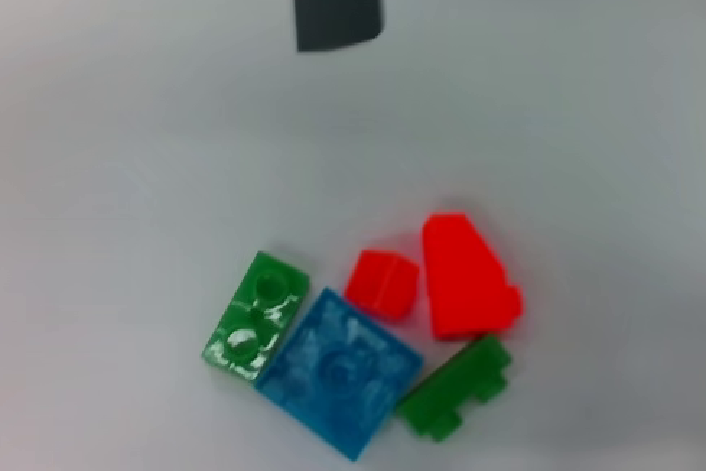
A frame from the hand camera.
<question>What would you say the width of the blocks seen at [345, 373] is in mm? Just the number.</question>
<answer>33</answer>
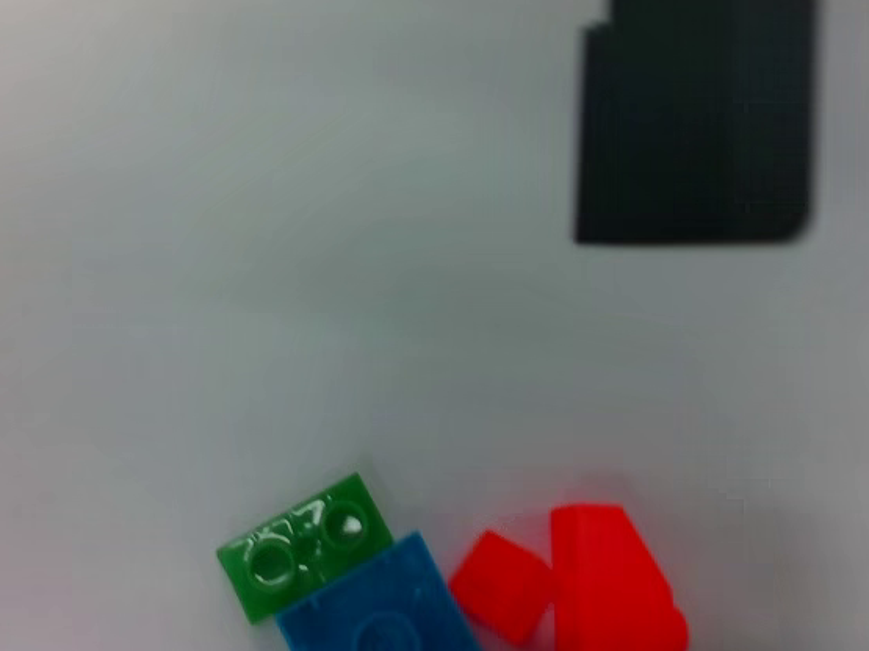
<question>What would you say the width of the green block seen at [302, 561] is in mm? Just the number.</question>
<answer>16</answer>
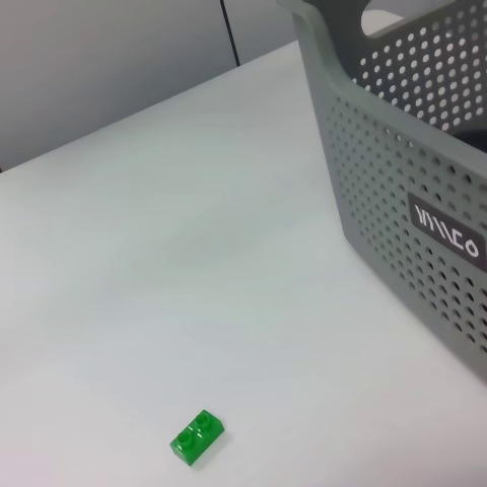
<question>What would you say the width of the block seen at [198, 436] is in mm? Just the number.</question>
<answer>19</answer>
